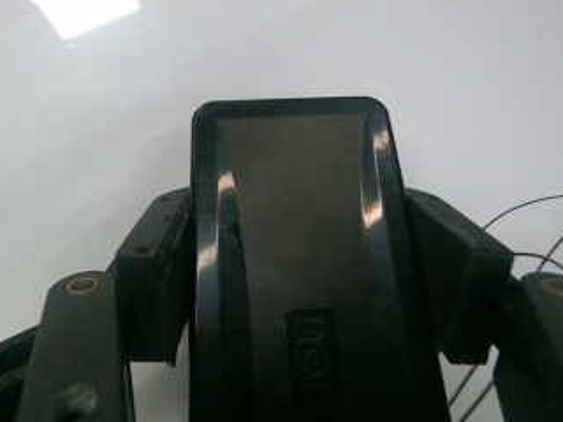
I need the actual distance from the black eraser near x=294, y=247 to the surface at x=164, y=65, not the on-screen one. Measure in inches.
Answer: 4.0in.
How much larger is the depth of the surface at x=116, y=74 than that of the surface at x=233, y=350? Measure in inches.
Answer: 2.8in.
